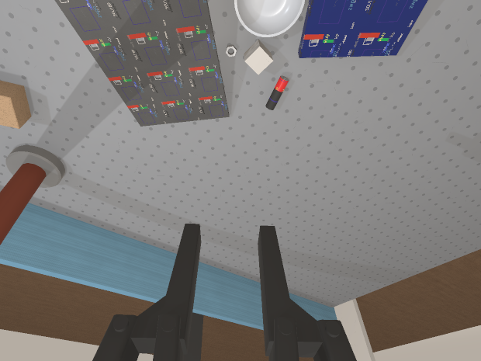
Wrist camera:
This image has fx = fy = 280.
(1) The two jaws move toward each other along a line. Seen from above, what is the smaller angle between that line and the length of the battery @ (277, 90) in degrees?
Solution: 71 degrees
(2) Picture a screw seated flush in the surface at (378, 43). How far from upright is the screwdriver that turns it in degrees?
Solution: 17 degrees
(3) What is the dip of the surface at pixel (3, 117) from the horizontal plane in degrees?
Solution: 0 degrees
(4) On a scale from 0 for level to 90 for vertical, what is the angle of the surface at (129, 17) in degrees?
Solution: 20 degrees
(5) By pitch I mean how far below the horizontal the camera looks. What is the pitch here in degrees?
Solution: 45 degrees
